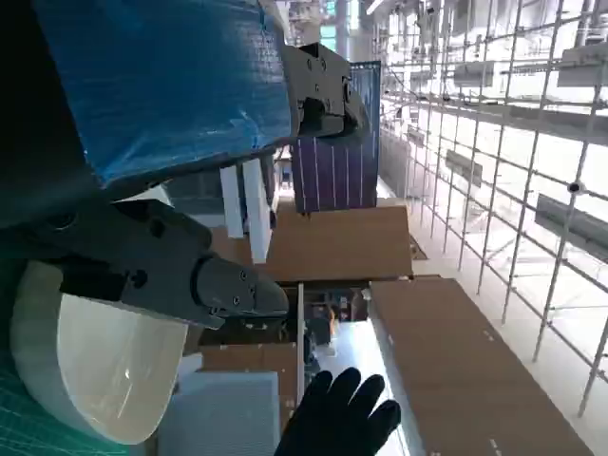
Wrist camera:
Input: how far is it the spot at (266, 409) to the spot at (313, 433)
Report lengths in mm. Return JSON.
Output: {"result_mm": 747}
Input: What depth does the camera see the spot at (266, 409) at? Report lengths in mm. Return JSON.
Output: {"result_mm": 1024}
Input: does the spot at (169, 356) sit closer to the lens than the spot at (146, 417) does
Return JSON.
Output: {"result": false}
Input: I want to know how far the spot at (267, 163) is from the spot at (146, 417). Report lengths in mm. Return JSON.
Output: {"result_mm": 1343}
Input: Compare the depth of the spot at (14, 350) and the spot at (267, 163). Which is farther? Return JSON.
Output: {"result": "spot at (267, 163)"}
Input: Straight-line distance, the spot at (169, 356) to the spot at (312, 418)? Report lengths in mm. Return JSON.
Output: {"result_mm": 179}
